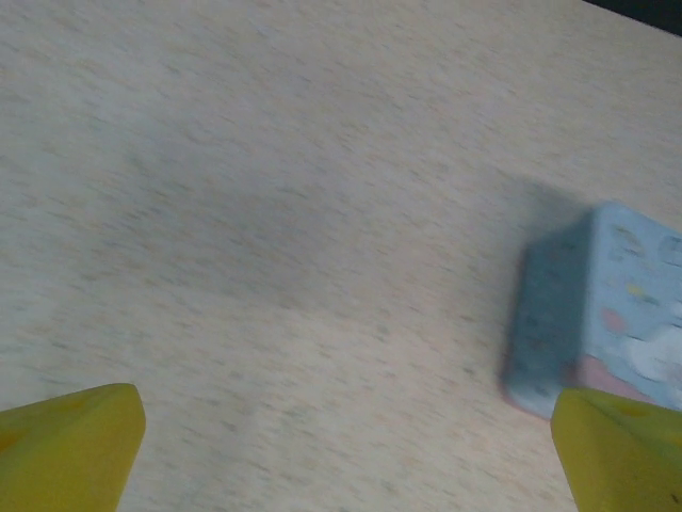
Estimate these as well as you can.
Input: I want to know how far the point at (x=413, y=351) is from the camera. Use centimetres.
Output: 27.0
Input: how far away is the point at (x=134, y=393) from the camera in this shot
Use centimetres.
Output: 9.3
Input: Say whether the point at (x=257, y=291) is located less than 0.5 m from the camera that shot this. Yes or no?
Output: Yes.
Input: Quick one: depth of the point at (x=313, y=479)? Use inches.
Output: 9.0
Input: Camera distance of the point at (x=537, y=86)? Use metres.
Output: 0.389
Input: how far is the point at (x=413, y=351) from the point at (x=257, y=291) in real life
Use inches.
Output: 4.2
